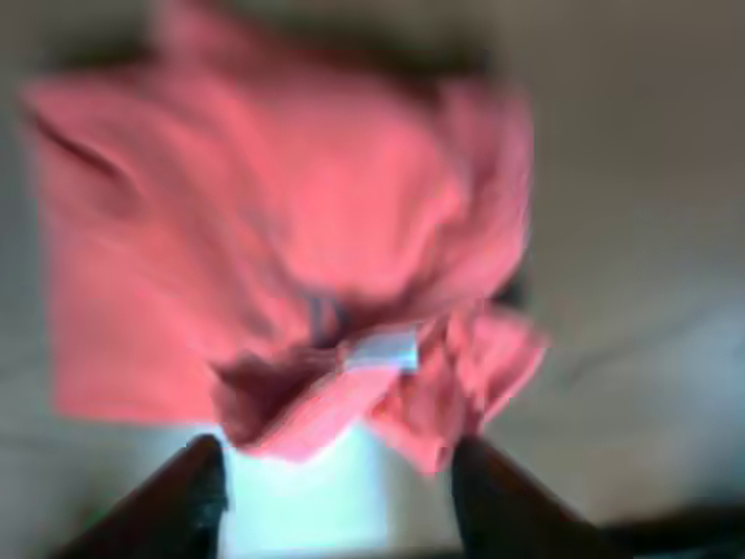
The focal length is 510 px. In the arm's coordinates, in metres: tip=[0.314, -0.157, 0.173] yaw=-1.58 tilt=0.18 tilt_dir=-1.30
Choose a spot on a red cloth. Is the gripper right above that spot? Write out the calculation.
Red cloth: at (284, 199)
Where the gripper would land: (282, 229)
Gap right in the image ≈ 0.001 m
Gap up in the image ≈ 0.014 m
Image right, in the arm's axes = (cos(yaw), sin(yaw)) = (cos(-1.58), sin(-1.58)) = (-0.009, -1.000)
Image up, in the arm's axes = (-sin(yaw), cos(yaw)) = (1.000, -0.009)
Move = gap right · image right + gap up · image up = 0.001 · (-0.009, -1.000) + 0.014 · (1.000, -0.009) = (0.014, -0.001) m
Target = tip + move = (0.314, -0.157) + (0.014, -0.001) = (0.328, -0.158) m
Length of the move = √(0.014² + (-0.001)²) = 0.014 m
Lined up (within 0.02 m)? 0.014 < 0.02, so yes
